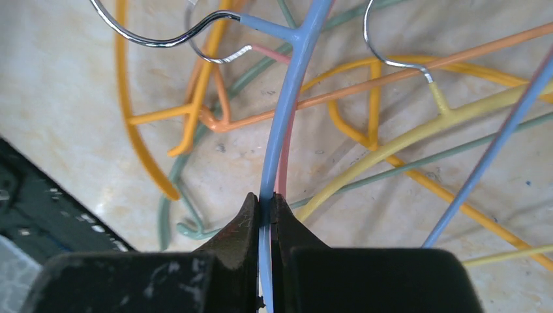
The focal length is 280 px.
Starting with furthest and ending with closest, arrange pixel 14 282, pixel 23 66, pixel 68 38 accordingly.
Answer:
pixel 14 282 > pixel 23 66 > pixel 68 38

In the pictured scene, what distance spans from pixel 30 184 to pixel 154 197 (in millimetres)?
156

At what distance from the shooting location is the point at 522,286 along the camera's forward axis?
22.3cm

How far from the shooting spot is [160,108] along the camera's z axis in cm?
24.7

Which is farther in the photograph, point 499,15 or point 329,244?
point 329,244

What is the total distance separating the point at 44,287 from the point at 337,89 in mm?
186

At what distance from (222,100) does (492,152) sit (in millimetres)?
197

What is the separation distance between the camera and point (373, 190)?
22.6cm

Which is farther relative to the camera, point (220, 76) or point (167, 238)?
point (167, 238)

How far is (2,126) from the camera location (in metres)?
0.297

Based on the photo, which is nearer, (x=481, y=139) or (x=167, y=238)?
(x=481, y=139)

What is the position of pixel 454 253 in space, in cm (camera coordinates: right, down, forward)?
(14.5, 7.7, 22.7)

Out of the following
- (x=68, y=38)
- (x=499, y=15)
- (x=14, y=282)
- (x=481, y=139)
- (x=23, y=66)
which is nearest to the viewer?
(x=499, y=15)

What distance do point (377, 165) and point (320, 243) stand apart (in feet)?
0.499

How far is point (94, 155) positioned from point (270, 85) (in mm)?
196

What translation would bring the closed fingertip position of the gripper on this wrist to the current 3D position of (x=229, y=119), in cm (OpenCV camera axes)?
(-3.2, -5.1, 7.0)

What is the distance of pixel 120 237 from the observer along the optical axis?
0.308 m

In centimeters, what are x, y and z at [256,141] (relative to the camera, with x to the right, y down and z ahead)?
(-1.7, -1.4, 23.6)

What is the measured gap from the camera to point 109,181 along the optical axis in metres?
0.287

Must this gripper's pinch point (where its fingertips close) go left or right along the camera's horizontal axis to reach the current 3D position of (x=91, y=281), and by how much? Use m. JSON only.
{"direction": "left", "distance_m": 0.017}

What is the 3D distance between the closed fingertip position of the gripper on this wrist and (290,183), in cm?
9.4

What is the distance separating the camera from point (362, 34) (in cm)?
19.4

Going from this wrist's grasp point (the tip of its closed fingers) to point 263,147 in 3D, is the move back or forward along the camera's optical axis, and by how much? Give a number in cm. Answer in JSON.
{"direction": "forward", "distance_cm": 8.8}

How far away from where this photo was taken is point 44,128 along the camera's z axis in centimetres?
28.5

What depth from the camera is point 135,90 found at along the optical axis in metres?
0.248

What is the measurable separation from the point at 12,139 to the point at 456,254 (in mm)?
449

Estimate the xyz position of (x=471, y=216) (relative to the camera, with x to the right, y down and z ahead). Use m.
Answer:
(0.142, 0.043, 0.203)
